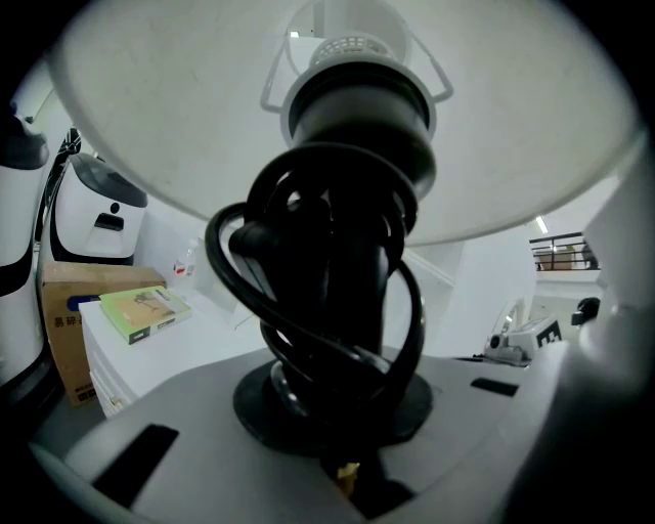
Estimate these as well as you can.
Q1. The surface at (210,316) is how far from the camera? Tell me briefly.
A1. About 46.1 cm.

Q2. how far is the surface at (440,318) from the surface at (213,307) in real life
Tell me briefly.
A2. Close to 91.2 cm.

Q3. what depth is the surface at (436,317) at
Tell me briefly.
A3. 54.5 cm or so.

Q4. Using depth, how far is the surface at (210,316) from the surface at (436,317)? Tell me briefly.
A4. Around 87.9 cm, point to point.

